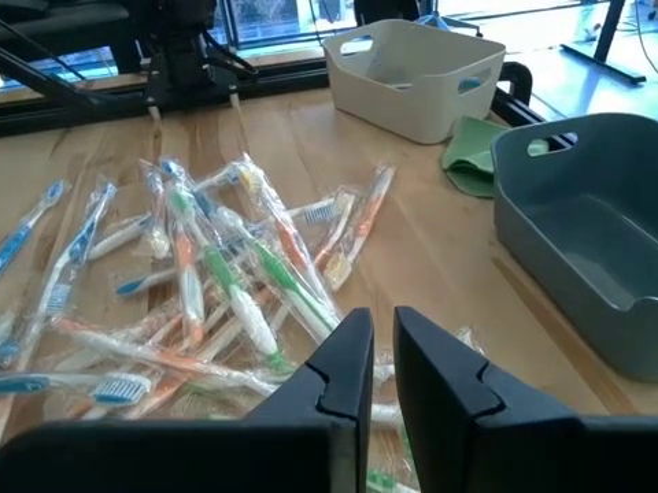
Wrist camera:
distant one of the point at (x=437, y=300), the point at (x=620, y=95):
the point at (x=620, y=95)
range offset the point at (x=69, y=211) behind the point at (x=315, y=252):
3.2 inches
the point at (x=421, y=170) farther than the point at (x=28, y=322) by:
5.5 inches
